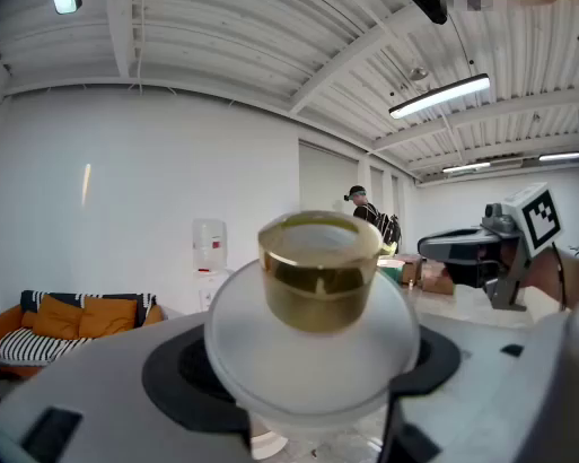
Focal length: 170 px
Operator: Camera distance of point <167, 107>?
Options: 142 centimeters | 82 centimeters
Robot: 142 centimeters
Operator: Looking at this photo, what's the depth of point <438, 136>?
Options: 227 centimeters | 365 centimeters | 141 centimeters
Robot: 227 centimeters
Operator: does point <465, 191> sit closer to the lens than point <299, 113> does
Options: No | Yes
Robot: No
